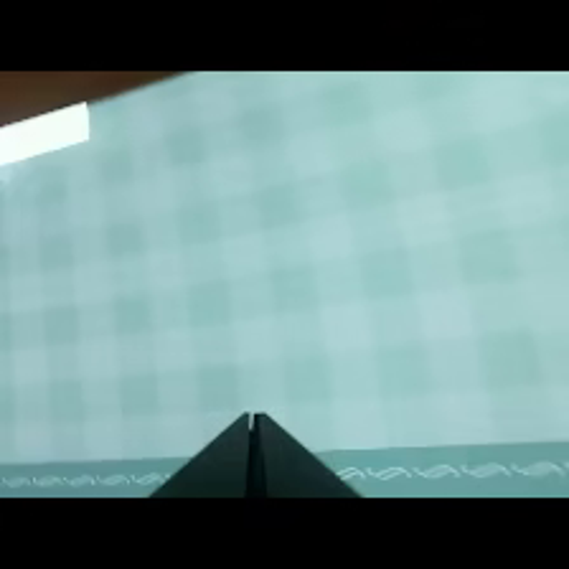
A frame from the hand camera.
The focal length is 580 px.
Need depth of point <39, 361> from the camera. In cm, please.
58.1 cm.

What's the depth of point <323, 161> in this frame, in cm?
51.3 cm.

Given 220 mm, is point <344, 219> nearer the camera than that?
No.

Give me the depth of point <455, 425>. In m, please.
0.455 m.

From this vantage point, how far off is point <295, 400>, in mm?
496 mm.

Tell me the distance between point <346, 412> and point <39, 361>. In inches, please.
12.1 in.

